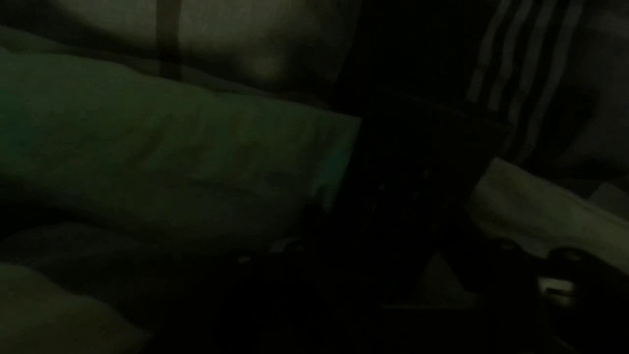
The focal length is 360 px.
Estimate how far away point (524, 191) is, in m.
0.164
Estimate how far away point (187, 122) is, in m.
0.149
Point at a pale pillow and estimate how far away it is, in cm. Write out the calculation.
Position in the image: (196, 137)
Endpoints: (146, 237), (180, 83)
Size in the image = sqrt((180 - 146)^2 + (237 - 83)^2) = 158 px
Actual size ≈ 6.8 cm
Depth = focal length * actual size / size in the image = 360 * 6.8 / 158 = 15.5 cm
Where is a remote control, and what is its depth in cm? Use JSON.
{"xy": [418, 158], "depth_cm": 12.5}
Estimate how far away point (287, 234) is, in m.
0.170
